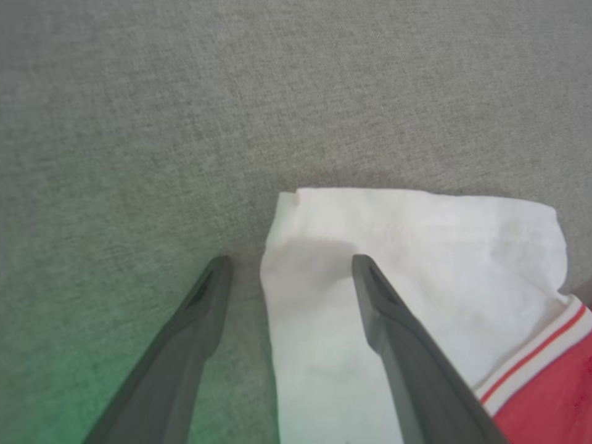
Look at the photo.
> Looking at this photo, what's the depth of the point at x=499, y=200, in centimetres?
13.0cm
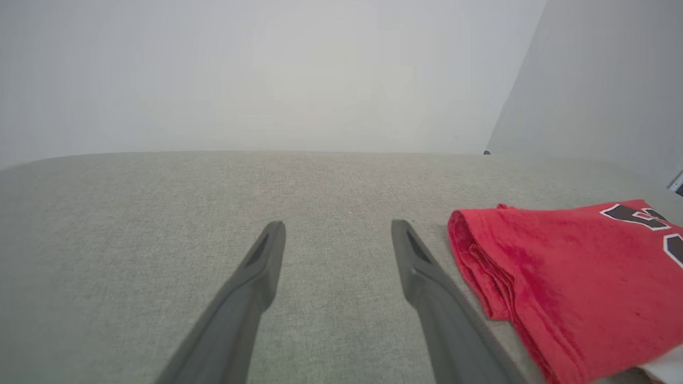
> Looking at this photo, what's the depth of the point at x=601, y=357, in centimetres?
13.9cm
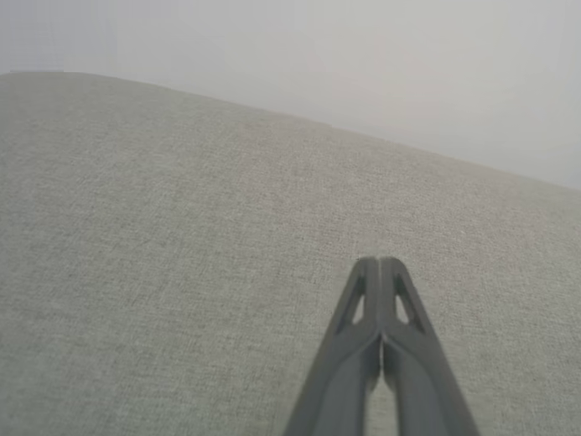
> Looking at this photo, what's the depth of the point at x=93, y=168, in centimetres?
31.2cm
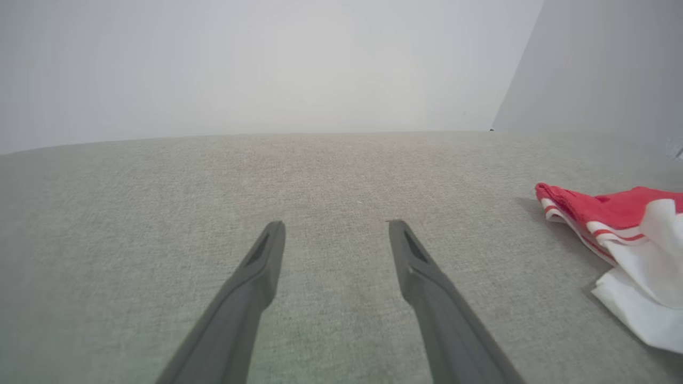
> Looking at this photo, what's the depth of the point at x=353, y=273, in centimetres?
15.5cm
